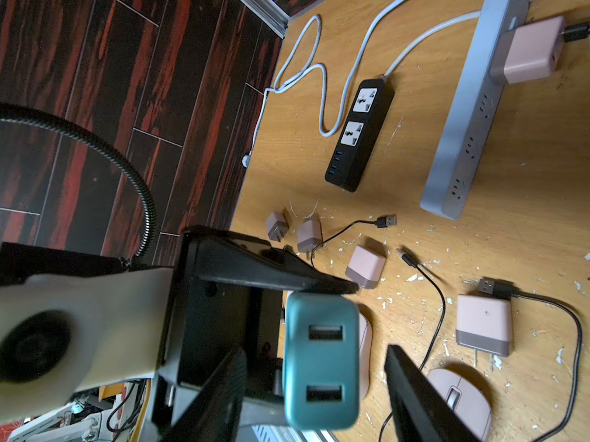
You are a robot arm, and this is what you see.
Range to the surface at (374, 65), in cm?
About 40.7 cm.
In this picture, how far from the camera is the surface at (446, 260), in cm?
About 27.0 cm.
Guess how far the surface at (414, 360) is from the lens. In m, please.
About 0.278 m.
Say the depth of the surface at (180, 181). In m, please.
About 0.701 m.
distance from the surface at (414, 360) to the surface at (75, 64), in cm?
About 78.2 cm.
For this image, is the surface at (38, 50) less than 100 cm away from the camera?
Yes.
